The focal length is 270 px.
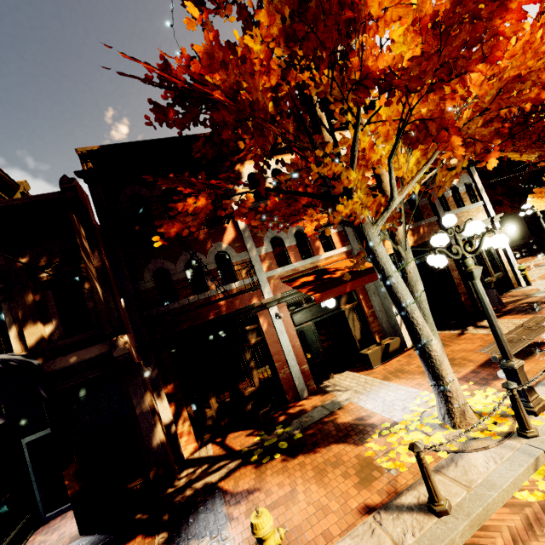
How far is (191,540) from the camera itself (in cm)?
459

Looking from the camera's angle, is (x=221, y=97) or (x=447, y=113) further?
(x=447, y=113)

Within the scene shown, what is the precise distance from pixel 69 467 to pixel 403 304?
7825mm

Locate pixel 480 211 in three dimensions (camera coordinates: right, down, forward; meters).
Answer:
(9.57, -2.80, 12.52)

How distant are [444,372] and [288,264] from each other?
5922 millimetres

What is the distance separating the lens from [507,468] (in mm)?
3807

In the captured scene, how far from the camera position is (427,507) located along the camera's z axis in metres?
3.68

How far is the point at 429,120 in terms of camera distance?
350cm

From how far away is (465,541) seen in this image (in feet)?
10.7

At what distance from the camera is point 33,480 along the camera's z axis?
271 inches

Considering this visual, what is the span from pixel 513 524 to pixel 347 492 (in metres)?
2.12

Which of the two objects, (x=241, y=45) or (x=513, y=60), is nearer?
(x=241, y=45)

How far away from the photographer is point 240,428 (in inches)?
324

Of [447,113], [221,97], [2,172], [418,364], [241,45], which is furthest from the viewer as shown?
[2,172]

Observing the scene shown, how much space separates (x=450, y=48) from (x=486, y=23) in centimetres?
33

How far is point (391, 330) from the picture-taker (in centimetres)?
1029

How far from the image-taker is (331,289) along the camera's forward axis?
7820 millimetres

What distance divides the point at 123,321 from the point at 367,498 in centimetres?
625

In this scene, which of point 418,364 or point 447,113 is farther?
point 418,364

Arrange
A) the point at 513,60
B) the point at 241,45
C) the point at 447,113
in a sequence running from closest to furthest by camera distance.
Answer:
1. the point at 447,113
2. the point at 241,45
3. the point at 513,60

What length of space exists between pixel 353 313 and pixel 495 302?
217 inches

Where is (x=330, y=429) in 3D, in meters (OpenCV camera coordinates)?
(1.38, 3.71, 6.43)

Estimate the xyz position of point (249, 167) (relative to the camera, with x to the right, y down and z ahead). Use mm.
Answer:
(-856, -3844, 9961)
